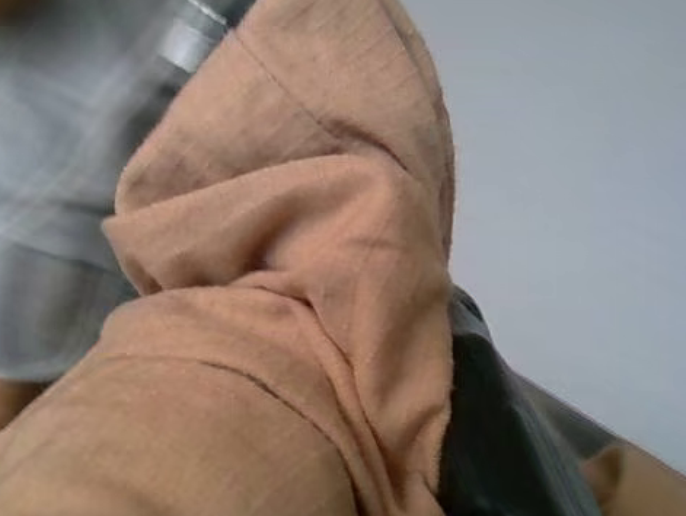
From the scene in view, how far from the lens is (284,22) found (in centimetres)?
7.3

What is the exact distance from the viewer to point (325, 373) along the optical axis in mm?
62

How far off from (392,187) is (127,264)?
4.2 cm

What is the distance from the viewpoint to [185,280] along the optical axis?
7.8 cm

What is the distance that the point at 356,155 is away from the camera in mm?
73

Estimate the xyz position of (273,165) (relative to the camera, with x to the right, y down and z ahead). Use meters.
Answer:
(-0.009, -0.012, 0.075)

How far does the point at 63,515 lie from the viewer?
0.204 feet

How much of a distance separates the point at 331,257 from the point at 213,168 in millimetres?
24

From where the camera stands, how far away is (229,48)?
77 millimetres

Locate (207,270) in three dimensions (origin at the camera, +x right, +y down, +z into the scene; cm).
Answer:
(-1.8, 0.2, 7.6)

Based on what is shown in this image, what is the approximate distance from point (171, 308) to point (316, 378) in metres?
0.02

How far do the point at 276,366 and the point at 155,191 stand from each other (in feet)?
0.12

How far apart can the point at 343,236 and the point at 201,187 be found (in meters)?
0.03

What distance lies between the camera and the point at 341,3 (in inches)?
2.82

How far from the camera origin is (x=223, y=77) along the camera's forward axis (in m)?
0.08

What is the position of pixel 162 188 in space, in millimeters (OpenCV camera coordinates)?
(-26, -10, 83)

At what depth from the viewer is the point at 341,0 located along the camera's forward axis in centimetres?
7.2
